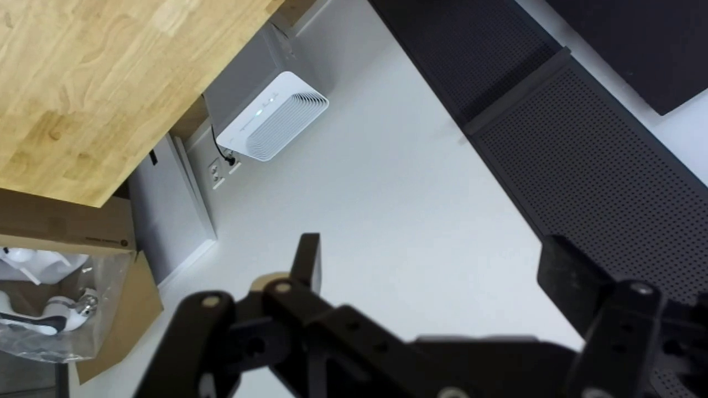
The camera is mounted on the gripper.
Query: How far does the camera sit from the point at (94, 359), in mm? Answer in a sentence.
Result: Seen from the camera, the point at (94, 359) lies at a depth of 1882 mm.
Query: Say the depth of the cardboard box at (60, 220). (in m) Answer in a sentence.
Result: The camera sees the cardboard box at (60, 220) at a depth of 1.469 m.
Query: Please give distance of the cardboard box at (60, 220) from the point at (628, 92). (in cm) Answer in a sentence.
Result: From the cardboard box at (60, 220) to the point at (628, 92) it is 179.8 cm.
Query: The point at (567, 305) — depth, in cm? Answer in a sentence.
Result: From where the picture was taken, the point at (567, 305) is about 14.0 cm away.
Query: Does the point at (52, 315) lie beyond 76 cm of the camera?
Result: Yes
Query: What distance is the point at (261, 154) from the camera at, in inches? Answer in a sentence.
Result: The z-distance from the camera to the point at (261, 154) is 58.0 in.
